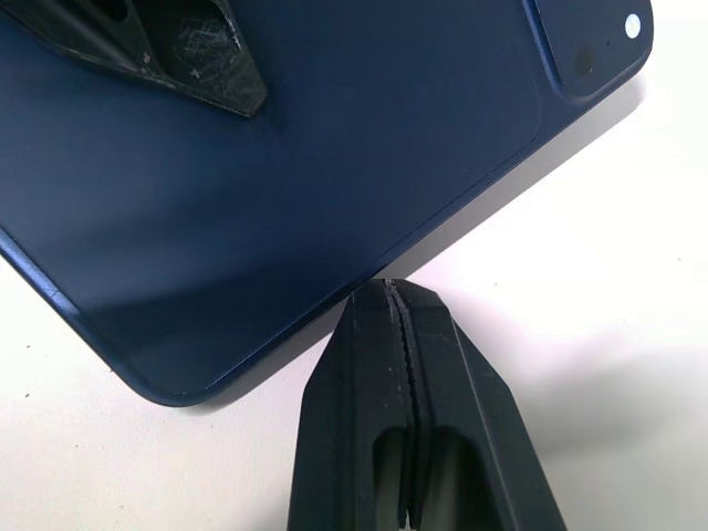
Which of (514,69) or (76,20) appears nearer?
(76,20)

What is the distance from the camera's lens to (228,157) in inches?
3.31

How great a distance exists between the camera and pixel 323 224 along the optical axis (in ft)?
0.301

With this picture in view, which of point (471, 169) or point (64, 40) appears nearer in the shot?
point (64, 40)

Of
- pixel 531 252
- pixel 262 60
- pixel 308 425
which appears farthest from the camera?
pixel 531 252

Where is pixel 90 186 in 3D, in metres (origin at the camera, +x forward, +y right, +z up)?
(0.076, -0.045, 0.014)

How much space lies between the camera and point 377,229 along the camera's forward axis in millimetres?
94

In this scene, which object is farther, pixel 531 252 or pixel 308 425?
pixel 531 252

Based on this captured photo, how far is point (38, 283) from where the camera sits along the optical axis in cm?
7.4

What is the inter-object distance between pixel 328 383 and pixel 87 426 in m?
0.055

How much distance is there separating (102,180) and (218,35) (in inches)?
1.29

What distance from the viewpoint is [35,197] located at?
0.073m

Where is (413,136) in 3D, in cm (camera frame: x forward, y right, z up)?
(9.4, 1.4, 2.8)

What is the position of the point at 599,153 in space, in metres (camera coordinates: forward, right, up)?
(0.120, 0.070, 0.031)

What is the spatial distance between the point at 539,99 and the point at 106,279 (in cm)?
10.3

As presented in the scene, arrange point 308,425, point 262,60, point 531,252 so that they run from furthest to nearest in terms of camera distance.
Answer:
point 531,252 → point 262,60 → point 308,425

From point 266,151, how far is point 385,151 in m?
0.025

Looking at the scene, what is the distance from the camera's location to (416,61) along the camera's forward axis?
3.67 inches

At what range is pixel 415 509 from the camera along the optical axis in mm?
63

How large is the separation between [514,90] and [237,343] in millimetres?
85

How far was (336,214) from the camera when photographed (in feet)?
0.304

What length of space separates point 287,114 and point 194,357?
0.169 ft

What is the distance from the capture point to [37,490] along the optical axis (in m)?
0.085
